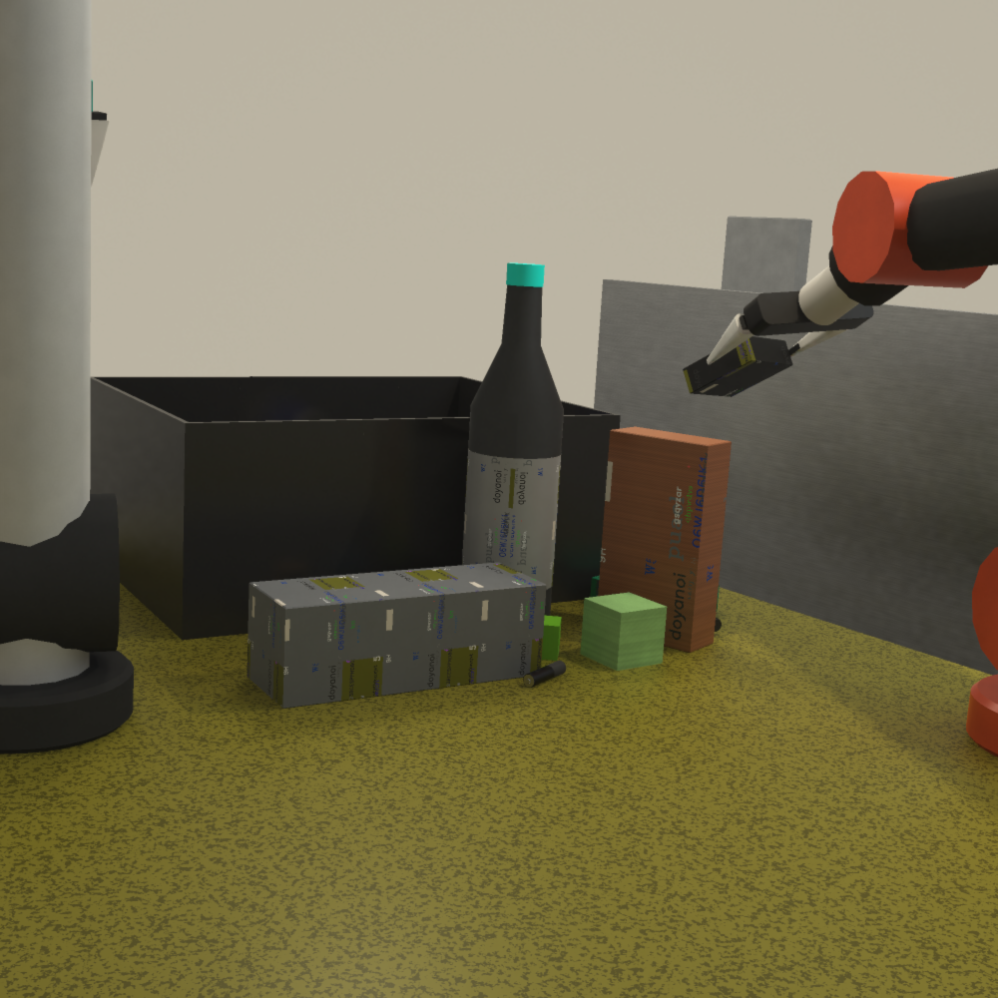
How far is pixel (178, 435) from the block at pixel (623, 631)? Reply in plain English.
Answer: The distance is about 37.2 centimetres.
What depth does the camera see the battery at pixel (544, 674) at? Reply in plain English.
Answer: The depth is 100.0 centimetres.
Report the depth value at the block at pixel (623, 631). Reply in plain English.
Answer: Approximately 103.9 centimetres.
